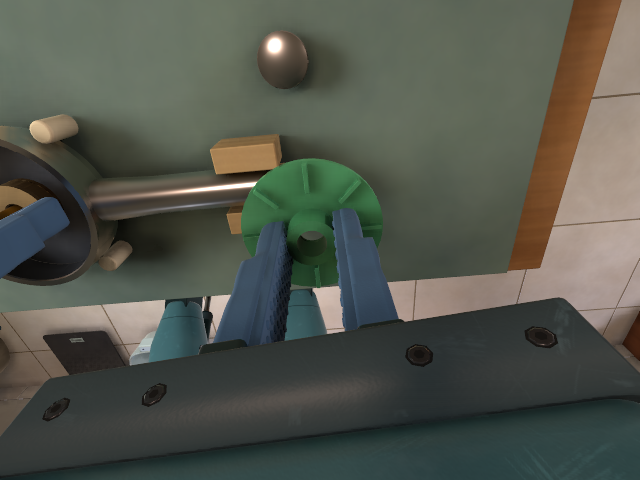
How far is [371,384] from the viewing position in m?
0.054

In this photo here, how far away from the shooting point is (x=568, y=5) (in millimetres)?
186

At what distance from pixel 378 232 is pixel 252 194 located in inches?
2.45

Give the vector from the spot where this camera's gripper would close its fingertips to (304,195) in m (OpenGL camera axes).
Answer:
(-0.003, 0.017, 0.006)

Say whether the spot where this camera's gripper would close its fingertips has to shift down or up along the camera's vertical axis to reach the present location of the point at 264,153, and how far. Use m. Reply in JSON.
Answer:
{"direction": "up", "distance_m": 0.050}

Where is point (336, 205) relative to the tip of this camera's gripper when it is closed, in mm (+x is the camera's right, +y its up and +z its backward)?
(11, 13, 4)

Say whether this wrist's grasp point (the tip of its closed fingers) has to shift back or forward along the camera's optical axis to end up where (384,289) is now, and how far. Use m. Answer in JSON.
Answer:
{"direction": "back", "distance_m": 0.060}

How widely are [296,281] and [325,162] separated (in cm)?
6.5

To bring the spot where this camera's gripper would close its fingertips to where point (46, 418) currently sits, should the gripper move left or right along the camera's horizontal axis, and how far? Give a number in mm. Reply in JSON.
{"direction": "left", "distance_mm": 49}

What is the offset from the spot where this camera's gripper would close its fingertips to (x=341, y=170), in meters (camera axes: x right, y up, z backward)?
(0.013, 0.027, 0.012)

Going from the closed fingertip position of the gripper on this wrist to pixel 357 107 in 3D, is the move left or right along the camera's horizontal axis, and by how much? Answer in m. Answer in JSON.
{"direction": "right", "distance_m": 0.028}

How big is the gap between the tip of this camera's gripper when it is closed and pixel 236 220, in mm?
87

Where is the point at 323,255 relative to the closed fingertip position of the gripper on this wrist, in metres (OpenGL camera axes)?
(0.005, -0.010, 0.006)

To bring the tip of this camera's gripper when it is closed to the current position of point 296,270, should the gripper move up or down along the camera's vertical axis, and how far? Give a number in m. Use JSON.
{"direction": "down", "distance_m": 0.019}

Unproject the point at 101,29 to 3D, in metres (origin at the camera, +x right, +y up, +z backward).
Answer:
(-0.128, 0.123, -0.189)

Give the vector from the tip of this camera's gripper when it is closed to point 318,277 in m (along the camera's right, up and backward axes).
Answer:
(0.003, -0.022, -0.013)

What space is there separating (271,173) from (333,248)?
0.043 metres

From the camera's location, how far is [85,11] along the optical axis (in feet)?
0.606

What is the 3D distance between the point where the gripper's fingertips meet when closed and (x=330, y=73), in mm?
113

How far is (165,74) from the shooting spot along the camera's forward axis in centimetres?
20.1
